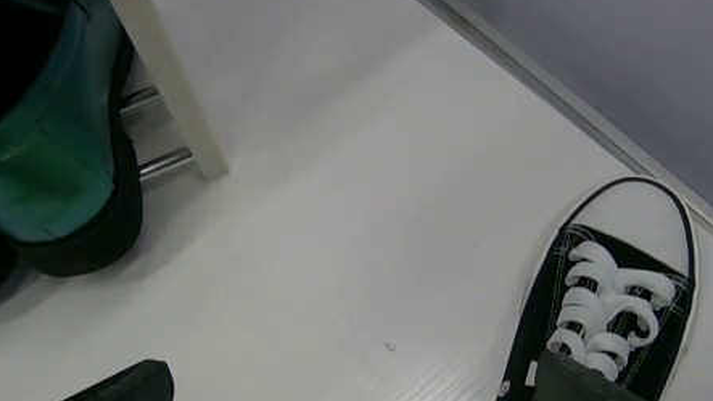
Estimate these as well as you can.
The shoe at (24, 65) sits 25.9cm from the gripper's fingertips.
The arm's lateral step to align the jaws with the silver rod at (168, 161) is 12.5cm to the left.
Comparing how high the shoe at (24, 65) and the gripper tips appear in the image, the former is higher.
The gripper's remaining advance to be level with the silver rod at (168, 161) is 24.4cm.
